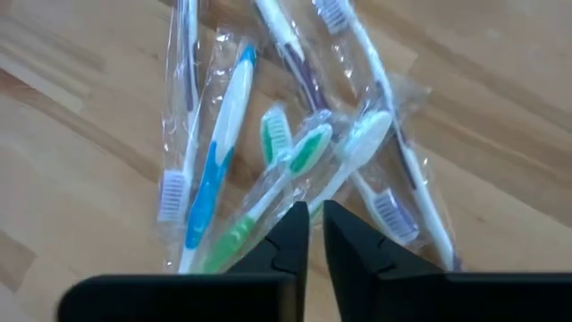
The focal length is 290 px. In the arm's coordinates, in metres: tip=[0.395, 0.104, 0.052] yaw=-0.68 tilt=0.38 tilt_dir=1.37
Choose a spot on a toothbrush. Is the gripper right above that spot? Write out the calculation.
Toothbrush: pixel (235, 99)
Spot straight below the gripper: (326, 193)
Gap right in the image ≈ -0.051 m
Gap up in the image ≈ 0.052 m
Image right, in the arm's axes = (cos(yaw), sin(yaw)) = (cos(-0.68), sin(-0.68)) = (0.778, -0.629)
Image up, in the arm's axes = (-sin(yaw), cos(yaw)) = (0.629, 0.778)
Move = gap right × image right + gap up × image up = -0.051 × (0.778, -0.629) + 0.052 × (0.629, 0.778) = (-0.007, 0.073) m
Target = tip + move = (0.395, 0.104) + (-0.007, 0.073) = (0.388, 0.177) m
Distance to move = √((-0.007)² + 0.073²) = 0.073 m
Lined up (within 0.02 m)? 0.073 ≥ 0.02, so no
